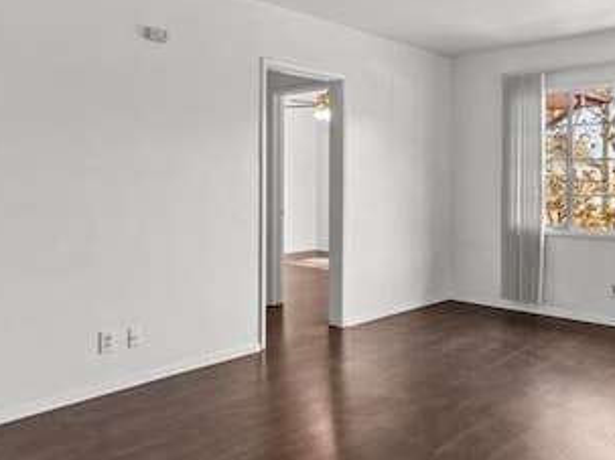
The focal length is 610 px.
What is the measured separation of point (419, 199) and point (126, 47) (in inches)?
133

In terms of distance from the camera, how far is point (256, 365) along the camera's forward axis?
442 cm

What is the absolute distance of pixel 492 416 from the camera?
3.42m

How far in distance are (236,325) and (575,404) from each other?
235 cm

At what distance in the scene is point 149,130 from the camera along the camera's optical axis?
397 cm

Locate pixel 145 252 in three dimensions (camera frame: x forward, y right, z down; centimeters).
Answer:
(401, -103, 13)

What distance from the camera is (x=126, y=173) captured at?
3.87 meters

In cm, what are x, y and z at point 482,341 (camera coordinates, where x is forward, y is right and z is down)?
(495, 142, 89)

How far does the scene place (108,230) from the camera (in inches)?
150

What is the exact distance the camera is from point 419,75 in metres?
6.06

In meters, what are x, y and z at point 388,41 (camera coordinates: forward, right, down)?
(5.68, 0.78, -1.81)

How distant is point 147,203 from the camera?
4.00 m

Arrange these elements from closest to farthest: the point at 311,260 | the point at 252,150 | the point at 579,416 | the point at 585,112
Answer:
the point at 579,416, the point at 252,150, the point at 585,112, the point at 311,260

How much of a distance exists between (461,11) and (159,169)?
8.57 ft

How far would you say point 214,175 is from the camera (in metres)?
4.38

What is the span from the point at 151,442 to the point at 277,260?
3473mm

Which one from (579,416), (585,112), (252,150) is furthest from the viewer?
(585,112)

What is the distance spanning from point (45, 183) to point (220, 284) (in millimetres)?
1437

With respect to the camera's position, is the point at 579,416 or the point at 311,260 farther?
the point at 311,260

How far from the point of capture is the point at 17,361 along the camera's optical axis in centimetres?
350

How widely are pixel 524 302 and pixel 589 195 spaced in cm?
122

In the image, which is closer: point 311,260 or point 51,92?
point 51,92

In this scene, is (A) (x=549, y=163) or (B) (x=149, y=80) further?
(A) (x=549, y=163)
